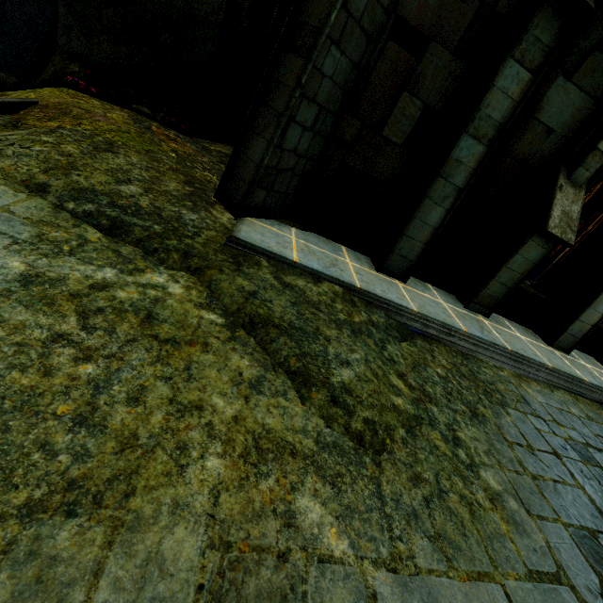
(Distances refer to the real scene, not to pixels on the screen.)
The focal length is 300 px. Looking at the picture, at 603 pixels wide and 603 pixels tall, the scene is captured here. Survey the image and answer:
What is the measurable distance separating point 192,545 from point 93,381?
4.01 feet

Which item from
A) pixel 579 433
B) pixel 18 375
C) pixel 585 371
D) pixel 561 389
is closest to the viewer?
pixel 18 375

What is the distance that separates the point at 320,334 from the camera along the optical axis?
3.55 m

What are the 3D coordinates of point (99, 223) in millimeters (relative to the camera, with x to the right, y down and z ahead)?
(-2341, -900, 3492)

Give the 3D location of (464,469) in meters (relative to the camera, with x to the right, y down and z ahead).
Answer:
(1.61, 1.67, 2.99)

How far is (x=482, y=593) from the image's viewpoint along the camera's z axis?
2088mm

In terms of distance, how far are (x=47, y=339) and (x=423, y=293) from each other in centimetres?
580

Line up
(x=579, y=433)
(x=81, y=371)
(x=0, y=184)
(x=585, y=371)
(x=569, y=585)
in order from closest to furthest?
(x=81, y=371) < (x=569, y=585) < (x=0, y=184) < (x=579, y=433) < (x=585, y=371)

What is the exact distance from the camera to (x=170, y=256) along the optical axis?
356 cm

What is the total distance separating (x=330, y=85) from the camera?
4.48 metres

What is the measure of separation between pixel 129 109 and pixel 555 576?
1008cm

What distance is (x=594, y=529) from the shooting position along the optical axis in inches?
124

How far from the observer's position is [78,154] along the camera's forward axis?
4.23 metres

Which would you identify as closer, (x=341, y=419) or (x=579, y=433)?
(x=341, y=419)

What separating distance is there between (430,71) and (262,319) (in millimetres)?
4859

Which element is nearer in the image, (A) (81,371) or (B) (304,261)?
(A) (81,371)

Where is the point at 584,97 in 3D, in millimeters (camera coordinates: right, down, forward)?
(4805, -3462, 5117)

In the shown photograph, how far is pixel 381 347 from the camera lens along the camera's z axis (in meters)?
4.11

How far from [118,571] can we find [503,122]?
22.3 ft

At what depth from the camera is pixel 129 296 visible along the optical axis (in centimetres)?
285

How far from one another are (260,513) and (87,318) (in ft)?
6.49

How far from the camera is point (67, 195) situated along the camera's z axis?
3.57m

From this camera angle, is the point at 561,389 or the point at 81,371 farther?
the point at 561,389
